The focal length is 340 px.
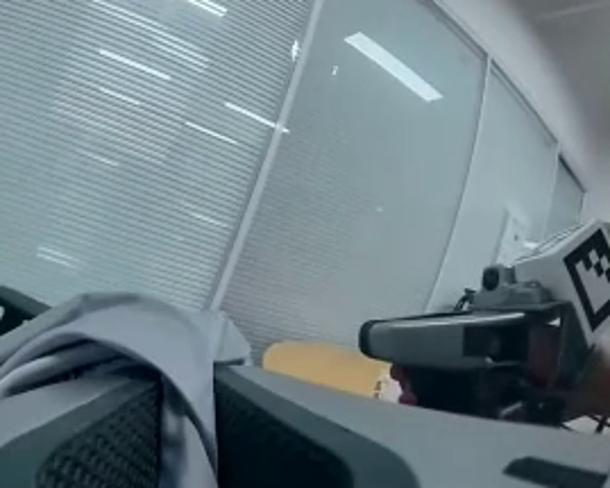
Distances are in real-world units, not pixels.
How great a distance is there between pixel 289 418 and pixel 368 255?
1.45 meters

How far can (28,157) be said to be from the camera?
77.2cm

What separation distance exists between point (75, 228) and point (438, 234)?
1580 mm

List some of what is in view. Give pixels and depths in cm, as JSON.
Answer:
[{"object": "grey fabric", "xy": [175, 464], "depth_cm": 9.9}]

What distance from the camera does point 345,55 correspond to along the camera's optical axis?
1.28m

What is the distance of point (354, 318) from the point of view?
5.086ft

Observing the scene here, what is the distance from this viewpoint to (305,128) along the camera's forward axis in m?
1.24

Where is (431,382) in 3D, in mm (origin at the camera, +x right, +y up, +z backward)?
(92, -96, -247)

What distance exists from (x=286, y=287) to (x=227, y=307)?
0.24 m

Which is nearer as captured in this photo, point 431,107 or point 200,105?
point 200,105

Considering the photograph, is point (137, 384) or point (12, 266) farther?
point (12, 266)

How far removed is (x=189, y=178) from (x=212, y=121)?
0.681 ft

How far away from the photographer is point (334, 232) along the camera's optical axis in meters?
1.39

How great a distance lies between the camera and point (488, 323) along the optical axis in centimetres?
21.9

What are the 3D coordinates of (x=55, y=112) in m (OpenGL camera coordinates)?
(-0.730, 0.395, -0.787)

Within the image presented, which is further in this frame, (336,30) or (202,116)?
(336,30)

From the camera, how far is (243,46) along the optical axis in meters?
1.06

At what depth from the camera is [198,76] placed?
3.283ft
